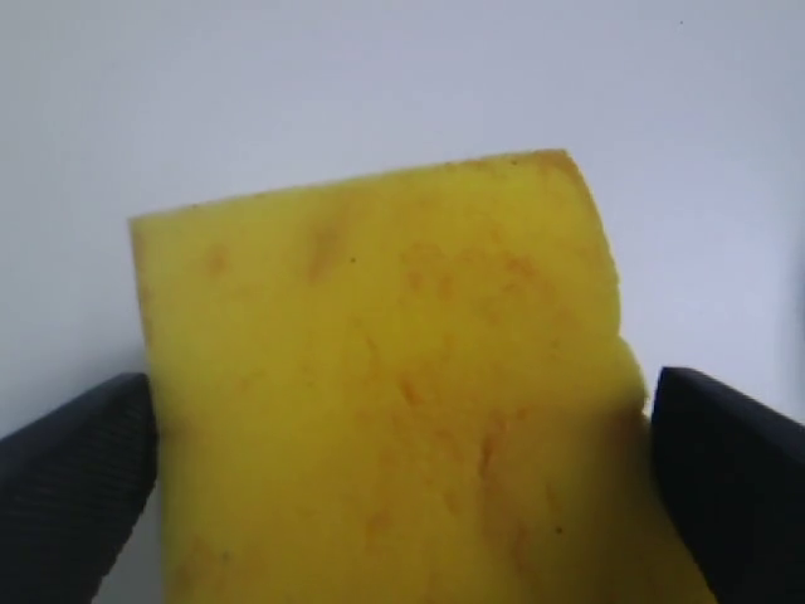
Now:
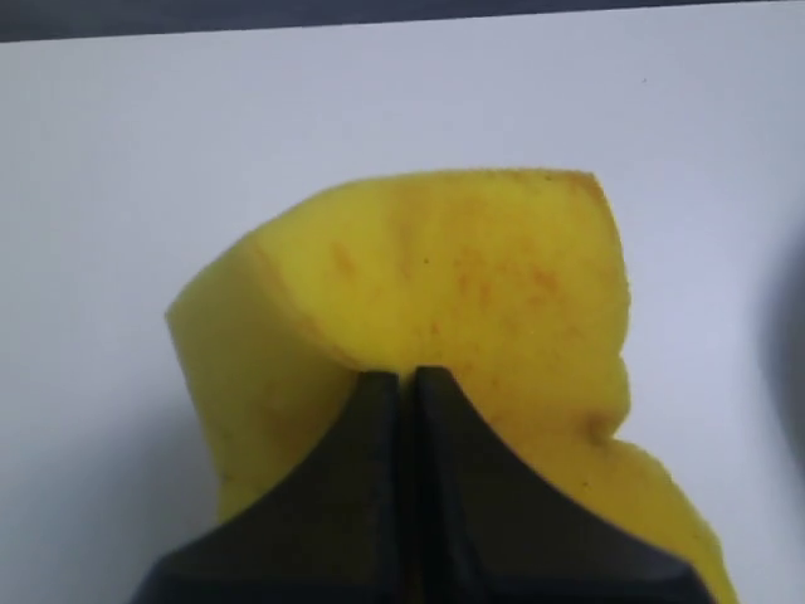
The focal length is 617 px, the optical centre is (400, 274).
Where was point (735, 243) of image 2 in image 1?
[780, 200]
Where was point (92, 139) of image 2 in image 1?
[70, 57]
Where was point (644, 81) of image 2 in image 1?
[684, 20]
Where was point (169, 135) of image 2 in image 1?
[155, 57]
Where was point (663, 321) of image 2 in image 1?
[699, 281]
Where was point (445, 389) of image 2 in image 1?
on the gripper
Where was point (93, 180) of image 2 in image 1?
[70, 103]
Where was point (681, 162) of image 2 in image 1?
[723, 110]
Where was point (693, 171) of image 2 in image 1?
[736, 120]
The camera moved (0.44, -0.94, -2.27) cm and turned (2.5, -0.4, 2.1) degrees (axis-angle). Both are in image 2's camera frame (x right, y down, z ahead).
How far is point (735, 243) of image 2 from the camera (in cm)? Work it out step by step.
Match in image 1: (780, 200)
Lens distortion: small
Corrected for the turn = (780, 200) rotated by (-2.5, 0.4, -2.1) degrees = (782, 213)
Shift in x = 782 − 735 = 47 px
Pixels from centre = 782 − 400 = 382 px
Depth = (focal length × move right − pixels from centre × move ahead) / shift = (617 × 0.44 − 382 × (-2.27)) / 47 = (271.48 − (-867.14)) / 47 = 1138.62 / 47 = 24.2 cm
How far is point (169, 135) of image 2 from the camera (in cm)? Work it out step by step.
Match in image 1: (155, 57)
Lens distortion: small
Corrected for the turn = (155, 57) rotated by (-2.5, 0.4, -2.1) degrees = (156, 96)
Shift in y = 96 − 135 = -39 px
Pixels from centre = 96 − 274 = -178 px
Depth = (focal length × move down − pixels from centre × move ahead) / shift = (617 × (-0.94) − (-178) × (-2.27)) / (-39) = (-579.98 − 404.06) / (-39) = -984.04 / (-39) = 25.2 cm
